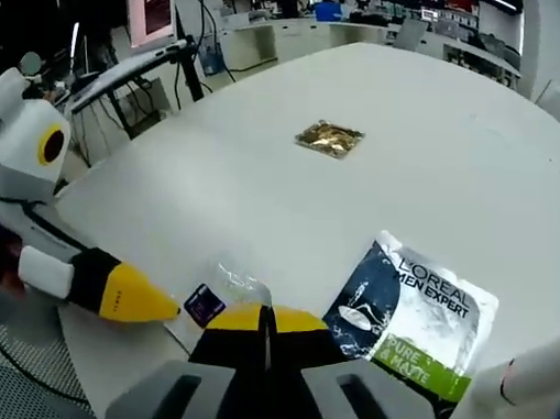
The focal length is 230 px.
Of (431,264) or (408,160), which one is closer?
(431,264)

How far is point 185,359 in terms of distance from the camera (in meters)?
0.12

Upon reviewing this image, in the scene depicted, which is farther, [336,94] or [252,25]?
[252,25]

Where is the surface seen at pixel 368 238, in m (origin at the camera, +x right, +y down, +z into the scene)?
(0.067, 0.022, 0.168)

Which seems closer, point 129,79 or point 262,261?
point 262,261

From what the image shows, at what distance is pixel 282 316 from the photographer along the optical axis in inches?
3.75

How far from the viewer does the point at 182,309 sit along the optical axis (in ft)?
0.48

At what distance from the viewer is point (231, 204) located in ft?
0.69

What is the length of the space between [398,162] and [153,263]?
0.26 m

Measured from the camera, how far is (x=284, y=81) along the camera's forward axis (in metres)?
0.43

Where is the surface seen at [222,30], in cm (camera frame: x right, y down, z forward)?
(-82.5, -269.6, 265.3)

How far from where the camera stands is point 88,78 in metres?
0.40

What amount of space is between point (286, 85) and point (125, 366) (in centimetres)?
49.3

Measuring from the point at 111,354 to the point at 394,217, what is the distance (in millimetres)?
255

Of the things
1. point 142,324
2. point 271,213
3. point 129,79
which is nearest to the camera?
point 142,324

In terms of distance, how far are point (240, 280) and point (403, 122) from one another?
0.29 m

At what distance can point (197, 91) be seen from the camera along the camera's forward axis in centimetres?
59.2

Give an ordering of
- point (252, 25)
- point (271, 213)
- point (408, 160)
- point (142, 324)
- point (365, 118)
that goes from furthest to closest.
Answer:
point (252, 25) → point (365, 118) → point (408, 160) → point (271, 213) → point (142, 324)

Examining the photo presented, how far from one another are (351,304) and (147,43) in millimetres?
662

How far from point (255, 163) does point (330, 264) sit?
0.463 feet

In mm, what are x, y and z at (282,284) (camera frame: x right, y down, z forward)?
(2, 51, 153)

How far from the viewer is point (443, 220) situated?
166mm

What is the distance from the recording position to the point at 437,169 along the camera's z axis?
0.21m
